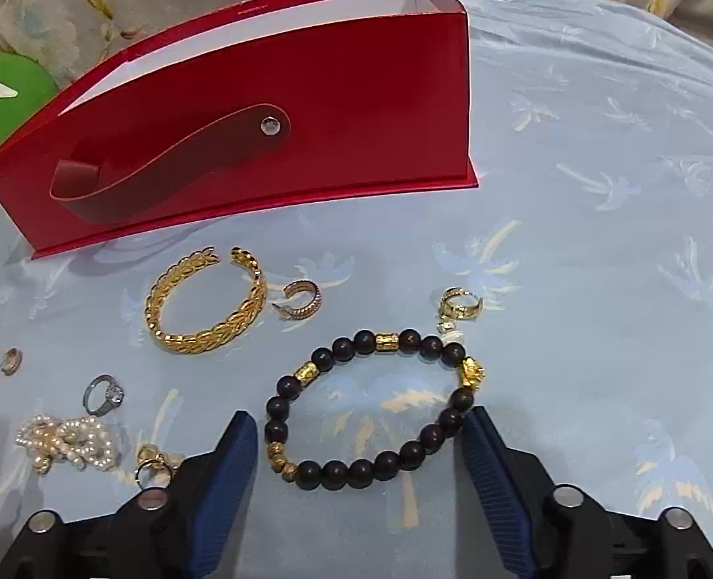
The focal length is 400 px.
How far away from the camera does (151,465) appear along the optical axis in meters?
0.126

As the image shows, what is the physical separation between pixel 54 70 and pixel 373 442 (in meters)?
0.751

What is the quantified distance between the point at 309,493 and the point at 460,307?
8.6 cm

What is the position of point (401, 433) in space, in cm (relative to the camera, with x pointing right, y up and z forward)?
(1.4, -4.6, 12.3)

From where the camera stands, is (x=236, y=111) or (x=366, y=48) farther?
(x=236, y=111)

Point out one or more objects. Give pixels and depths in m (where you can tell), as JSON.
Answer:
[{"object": "gold hoop earring", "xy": [10, 361]}, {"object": "gold clasp earring", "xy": [460, 307], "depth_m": 0.150}, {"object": "dark bead bracelet", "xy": [359, 409]}, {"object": "pearl bracelet", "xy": [71, 441]}, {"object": "silver ring", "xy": [103, 394]}, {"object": "gold cuff bracelet", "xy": [175, 330]}]

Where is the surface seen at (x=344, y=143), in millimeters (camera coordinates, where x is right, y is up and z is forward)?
(-6, 72, 192)

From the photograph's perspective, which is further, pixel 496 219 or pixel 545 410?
pixel 496 219

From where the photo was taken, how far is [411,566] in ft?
0.309

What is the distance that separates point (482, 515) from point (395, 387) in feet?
0.170

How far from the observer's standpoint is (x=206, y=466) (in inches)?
3.34

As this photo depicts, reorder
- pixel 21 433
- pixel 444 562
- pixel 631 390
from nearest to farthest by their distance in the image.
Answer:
pixel 444 562, pixel 631 390, pixel 21 433

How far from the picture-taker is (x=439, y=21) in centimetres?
14.1

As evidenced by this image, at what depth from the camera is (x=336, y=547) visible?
0.101 meters

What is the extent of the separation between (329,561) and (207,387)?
80mm

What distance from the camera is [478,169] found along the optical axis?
0.694ft

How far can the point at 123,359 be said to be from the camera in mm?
163

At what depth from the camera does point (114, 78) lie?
33.5 cm
